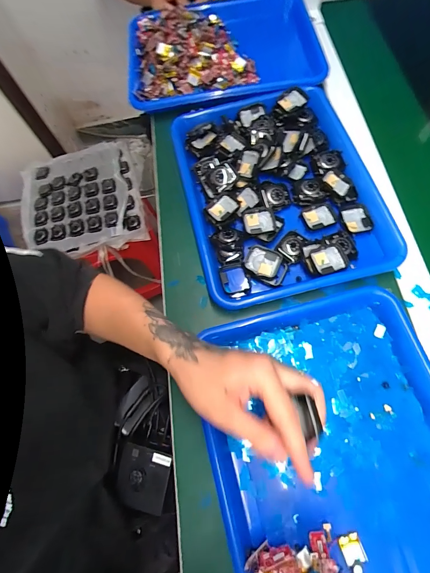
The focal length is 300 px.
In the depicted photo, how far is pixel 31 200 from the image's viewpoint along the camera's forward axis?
0.827m

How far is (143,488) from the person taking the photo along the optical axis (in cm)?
39.7

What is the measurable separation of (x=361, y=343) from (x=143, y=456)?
31.8cm

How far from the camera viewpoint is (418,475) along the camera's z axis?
306mm

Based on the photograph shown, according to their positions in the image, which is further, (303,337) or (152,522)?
(152,522)

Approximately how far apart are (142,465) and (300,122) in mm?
558

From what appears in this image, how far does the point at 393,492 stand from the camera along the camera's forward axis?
1.001ft

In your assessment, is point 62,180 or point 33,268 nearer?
point 33,268

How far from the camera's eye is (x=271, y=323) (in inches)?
14.19

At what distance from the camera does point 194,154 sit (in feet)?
1.520

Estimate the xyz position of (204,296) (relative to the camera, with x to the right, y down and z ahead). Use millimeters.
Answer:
(-14, 13, 406)

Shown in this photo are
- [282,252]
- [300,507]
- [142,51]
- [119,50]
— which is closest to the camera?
[300,507]

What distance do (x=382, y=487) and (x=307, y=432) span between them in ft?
0.483

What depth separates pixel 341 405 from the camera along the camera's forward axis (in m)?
0.330

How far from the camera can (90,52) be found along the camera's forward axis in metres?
1.147

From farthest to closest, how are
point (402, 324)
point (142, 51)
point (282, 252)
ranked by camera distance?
point (142, 51) → point (282, 252) → point (402, 324)

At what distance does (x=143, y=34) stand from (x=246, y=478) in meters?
0.740

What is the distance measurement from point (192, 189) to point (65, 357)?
0.963 ft

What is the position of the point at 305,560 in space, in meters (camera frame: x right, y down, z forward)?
(0.085, 0.257, 0.283)

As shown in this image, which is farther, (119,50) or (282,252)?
(119,50)

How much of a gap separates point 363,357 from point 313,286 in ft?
0.322

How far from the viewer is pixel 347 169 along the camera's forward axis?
0.431 metres

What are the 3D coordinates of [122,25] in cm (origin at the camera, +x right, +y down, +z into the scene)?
(-30.3, -85.3, 98.5)
